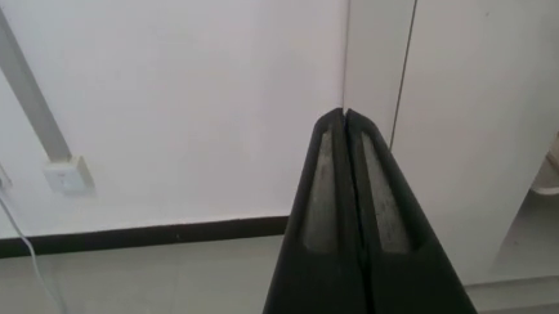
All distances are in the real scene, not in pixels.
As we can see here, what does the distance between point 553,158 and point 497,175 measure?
243 millimetres

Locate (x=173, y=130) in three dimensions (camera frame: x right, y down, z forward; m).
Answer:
(-0.194, -0.050, 0.787)

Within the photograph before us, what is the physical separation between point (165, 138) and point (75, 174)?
0.592ft

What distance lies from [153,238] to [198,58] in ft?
1.499

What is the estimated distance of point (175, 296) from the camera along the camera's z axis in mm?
908

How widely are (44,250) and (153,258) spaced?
0.236 meters

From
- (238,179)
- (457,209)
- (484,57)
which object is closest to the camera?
(484,57)

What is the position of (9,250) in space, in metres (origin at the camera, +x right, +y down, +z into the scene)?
(-0.583, 0.202, 0.952)

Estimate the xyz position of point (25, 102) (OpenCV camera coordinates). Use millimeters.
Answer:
(-414, -90, 706)

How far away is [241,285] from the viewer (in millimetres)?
918

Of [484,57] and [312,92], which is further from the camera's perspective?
[312,92]

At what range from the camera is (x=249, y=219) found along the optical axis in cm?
95.3

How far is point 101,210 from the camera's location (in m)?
0.907

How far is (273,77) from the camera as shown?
0.727m

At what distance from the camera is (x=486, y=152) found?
0.530 metres

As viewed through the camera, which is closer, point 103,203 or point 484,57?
point 484,57

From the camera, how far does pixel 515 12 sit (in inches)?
15.51

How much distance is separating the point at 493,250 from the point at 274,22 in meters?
0.536

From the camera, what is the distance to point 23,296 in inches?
36.05

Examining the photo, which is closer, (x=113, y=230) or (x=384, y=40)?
(x=384, y=40)

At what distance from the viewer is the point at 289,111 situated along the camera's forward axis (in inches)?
30.57

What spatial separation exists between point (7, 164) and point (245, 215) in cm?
46.8

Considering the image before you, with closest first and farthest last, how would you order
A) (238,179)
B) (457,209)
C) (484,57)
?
1. (484,57)
2. (457,209)
3. (238,179)
